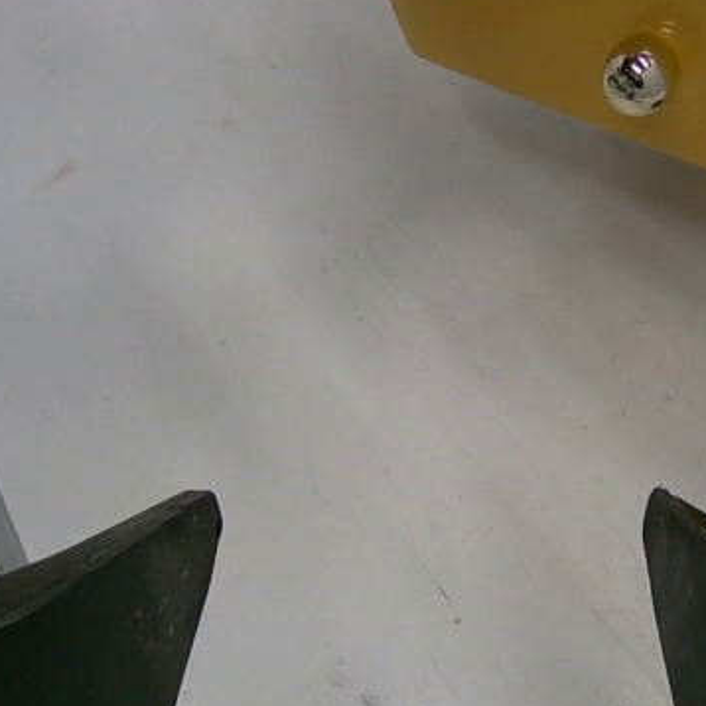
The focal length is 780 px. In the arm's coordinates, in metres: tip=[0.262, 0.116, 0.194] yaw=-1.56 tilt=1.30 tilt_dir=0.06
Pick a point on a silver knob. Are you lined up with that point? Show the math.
Silver knob: at (634, 81)
Going straight down, the gripper lands at: (518, 643)
Offset right in the picture ~ 0.052 m
Offset up in the picture ~ 0.141 m
Picture right, in the arm's axes = (cos(yaw), sin(yaw)) = (cos(-1.56), sin(-1.56)) = (0.011, -1.000)
Picture up, in the arm's axes = (-sin(yaw), cos(yaw)) = (1.000, 0.011)
Move = offset right * picture right + offset up * picture up = 0.052 * (0.011, -1.000) + 0.141 * (1.000, 0.011) = (0.142, -0.050) m
Target = tip + move = (0.262, 0.116) + (0.142, -0.050) = (0.404, 0.066) m
Length of the move = sqrt(0.142**2 + (-0.050)**2) = 0.151 m
Lined up (within 0.02 m)? 0.151 >= 0.02, so no
